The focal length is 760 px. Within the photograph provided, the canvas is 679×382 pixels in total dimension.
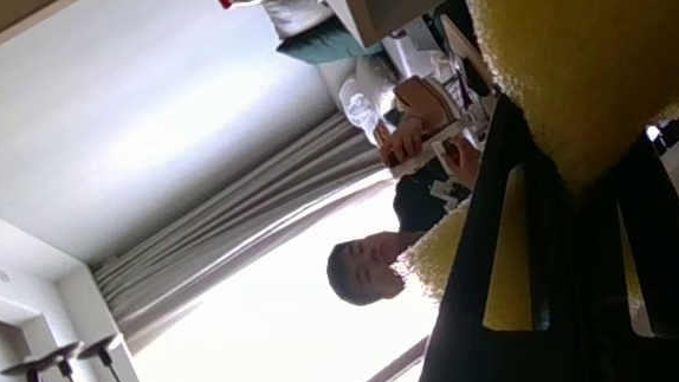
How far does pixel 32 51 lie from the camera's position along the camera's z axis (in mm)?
3708

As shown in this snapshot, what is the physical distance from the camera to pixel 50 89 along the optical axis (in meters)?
3.917

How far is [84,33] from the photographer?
3743 millimetres

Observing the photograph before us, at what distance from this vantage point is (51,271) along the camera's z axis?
4902 mm

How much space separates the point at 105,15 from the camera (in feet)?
12.222
